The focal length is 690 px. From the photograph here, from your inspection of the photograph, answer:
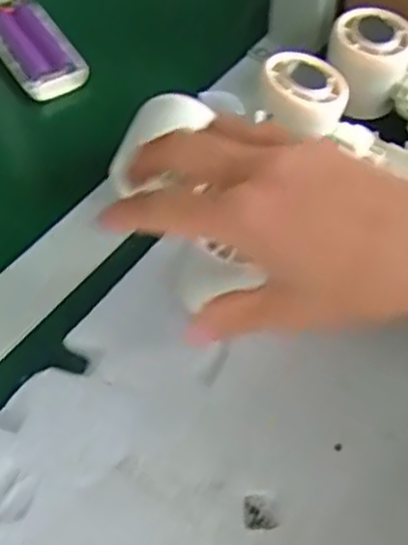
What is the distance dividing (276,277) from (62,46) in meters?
0.316

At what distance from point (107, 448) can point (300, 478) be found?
0.310ft

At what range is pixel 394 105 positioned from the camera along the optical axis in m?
0.471

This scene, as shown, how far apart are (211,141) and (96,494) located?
170mm

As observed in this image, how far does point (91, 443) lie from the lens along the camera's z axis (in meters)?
0.338

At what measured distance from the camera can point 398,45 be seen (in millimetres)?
449

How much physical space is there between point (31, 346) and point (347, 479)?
180mm

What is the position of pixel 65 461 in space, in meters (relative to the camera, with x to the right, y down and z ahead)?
(-0.066, 0.090, 0.333)

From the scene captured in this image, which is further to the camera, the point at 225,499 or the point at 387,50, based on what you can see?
the point at 387,50

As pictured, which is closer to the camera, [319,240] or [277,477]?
[319,240]

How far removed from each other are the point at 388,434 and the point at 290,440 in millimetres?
49

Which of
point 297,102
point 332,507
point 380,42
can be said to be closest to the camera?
point 332,507

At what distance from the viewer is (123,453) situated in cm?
33.6

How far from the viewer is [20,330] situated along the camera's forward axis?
384 millimetres

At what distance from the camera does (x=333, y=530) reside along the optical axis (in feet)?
1.041

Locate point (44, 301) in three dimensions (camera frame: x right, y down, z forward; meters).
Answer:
(-0.087, 0.016, 0.389)

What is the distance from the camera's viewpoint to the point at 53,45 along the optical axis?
1.679ft

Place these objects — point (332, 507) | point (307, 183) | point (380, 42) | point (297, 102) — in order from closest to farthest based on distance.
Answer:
point (307, 183), point (332, 507), point (297, 102), point (380, 42)

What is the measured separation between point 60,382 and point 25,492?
0.056m

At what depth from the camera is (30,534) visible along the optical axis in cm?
31.5

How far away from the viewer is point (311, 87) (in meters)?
0.422

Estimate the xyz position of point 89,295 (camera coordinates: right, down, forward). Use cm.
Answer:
(-6.2, 1.3, 38.5)

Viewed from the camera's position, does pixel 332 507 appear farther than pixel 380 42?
No
